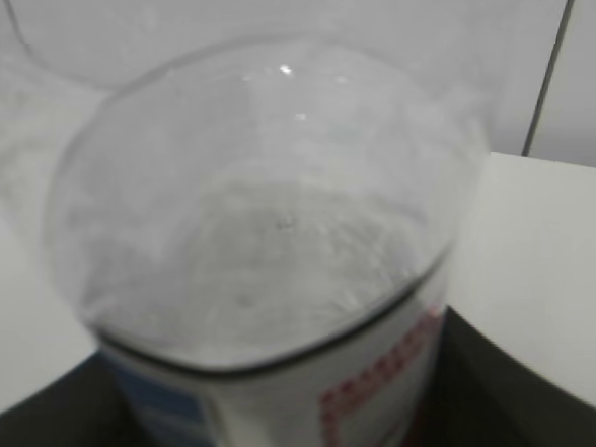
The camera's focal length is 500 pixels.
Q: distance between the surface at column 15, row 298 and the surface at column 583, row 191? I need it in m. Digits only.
0.310
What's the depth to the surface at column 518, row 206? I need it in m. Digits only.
0.277
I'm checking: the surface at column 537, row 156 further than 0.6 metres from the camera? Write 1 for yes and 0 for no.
0
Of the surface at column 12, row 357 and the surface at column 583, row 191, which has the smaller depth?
surface at column 12, row 357
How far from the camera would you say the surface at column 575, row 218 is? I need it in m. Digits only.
0.267
